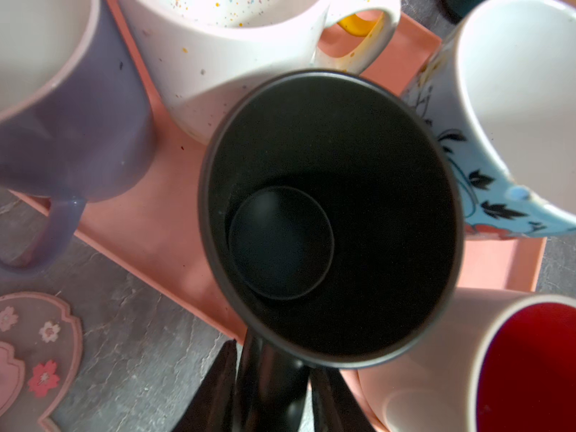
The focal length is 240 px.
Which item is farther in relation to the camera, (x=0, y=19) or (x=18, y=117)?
(x=0, y=19)

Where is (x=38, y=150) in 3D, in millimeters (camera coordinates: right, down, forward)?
(-86, -21, 78)

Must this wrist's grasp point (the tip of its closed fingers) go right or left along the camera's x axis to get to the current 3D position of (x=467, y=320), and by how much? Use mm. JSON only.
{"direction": "right", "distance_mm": 74}

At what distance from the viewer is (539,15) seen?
9.8 cm

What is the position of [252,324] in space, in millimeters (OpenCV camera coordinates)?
(-9, 24, 58)

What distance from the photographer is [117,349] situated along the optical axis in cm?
13.3

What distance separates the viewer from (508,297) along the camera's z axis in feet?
0.32

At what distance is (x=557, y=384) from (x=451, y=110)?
0.13 metres

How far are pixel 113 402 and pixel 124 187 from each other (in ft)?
0.37

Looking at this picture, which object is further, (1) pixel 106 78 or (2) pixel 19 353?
(2) pixel 19 353

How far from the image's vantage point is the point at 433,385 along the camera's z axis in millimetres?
95

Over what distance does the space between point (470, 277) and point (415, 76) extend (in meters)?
0.15

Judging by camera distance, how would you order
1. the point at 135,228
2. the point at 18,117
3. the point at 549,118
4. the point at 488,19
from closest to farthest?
the point at 18,117, the point at 488,19, the point at 549,118, the point at 135,228

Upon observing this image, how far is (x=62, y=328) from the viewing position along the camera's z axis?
127mm

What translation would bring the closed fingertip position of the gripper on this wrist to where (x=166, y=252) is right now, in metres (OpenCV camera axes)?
(-0.068, -0.029, 0.051)

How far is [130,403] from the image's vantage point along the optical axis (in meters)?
0.13

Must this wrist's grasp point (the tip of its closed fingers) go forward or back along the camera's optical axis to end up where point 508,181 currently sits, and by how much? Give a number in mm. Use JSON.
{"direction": "back", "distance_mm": 18}

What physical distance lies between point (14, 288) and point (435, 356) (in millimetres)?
212

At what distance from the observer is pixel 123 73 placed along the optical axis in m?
0.09

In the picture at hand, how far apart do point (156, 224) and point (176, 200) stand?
18mm

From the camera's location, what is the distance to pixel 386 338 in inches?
2.77

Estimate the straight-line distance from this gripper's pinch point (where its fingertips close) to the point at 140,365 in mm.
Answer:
91

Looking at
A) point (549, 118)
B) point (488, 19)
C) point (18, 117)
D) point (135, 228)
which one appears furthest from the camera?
point (135, 228)

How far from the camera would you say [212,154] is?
2.59 inches

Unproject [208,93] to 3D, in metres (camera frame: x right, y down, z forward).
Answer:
(-0.034, -0.049, 0.101)

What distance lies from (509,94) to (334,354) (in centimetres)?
14.2

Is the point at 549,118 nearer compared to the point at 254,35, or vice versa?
the point at 254,35
